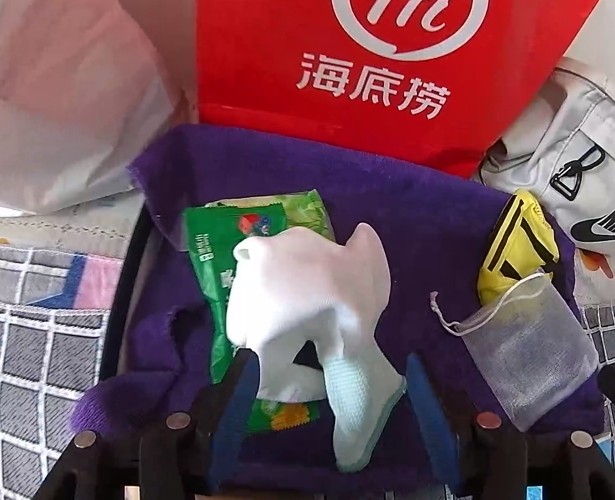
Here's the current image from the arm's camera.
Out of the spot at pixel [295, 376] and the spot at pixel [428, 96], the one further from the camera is the spot at pixel [428, 96].
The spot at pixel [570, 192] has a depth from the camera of 0.24 metres.
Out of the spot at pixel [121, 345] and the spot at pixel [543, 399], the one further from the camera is the spot at pixel [543, 399].
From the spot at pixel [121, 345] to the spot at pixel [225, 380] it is 0.09 metres.
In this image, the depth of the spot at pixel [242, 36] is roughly 0.16 metres.
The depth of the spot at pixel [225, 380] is 0.09 metres.
